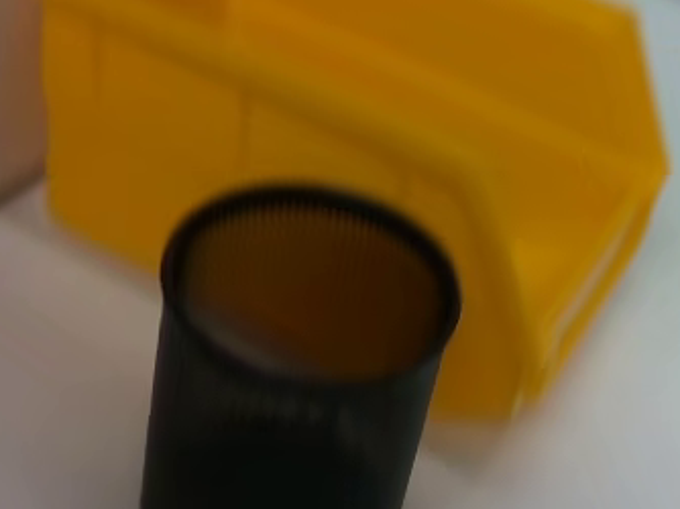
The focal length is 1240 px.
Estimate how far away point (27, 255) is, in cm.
47.8
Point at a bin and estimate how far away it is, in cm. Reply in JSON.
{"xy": [351, 43], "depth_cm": 53.1}
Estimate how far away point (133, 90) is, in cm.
43.0
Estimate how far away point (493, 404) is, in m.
0.41
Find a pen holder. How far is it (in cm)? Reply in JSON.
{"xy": [304, 428], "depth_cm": 31.9}
